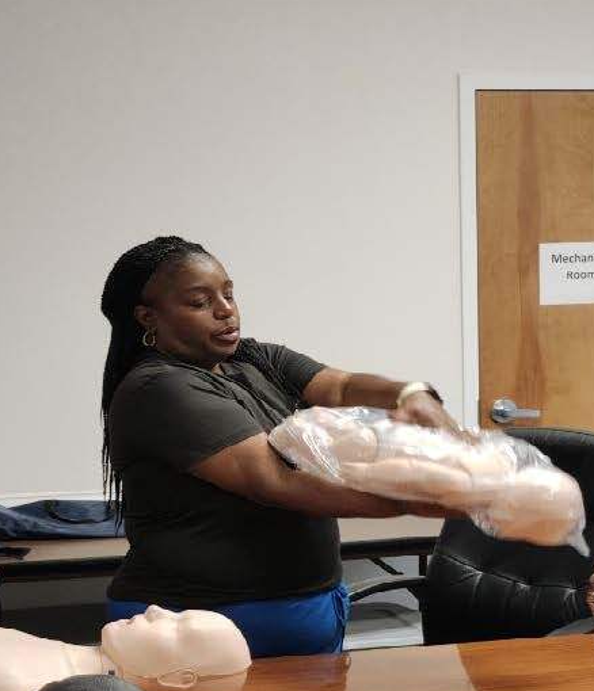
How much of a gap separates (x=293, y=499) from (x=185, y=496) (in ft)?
0.79

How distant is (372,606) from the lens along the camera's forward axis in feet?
14.9

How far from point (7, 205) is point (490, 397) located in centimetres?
184

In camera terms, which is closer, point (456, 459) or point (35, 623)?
point (456, 459)

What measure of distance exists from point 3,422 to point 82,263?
588mm

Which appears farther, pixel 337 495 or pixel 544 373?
pixel 544 373

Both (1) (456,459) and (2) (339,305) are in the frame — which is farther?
(2) (339,305)

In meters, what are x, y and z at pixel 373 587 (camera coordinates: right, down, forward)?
(0.19, 0.60, 3.33)

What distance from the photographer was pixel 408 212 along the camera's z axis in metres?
4.87

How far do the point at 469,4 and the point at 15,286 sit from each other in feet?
6.20

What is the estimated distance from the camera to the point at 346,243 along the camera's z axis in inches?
189

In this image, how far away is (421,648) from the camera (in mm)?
2455

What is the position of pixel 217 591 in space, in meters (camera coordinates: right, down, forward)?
(-0.14, 0.42, 2.31)

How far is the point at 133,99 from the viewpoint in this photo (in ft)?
15.1

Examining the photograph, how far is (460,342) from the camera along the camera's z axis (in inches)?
194

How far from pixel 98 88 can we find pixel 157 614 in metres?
2.85

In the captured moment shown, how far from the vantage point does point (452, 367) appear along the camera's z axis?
4921 mm

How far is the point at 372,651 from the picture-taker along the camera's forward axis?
239 centimetres

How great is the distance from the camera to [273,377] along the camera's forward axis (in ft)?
8.84

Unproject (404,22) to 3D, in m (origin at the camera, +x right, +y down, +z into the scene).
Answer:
(0.38, -1.13, 4.85)

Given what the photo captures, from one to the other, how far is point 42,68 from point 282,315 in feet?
3.75
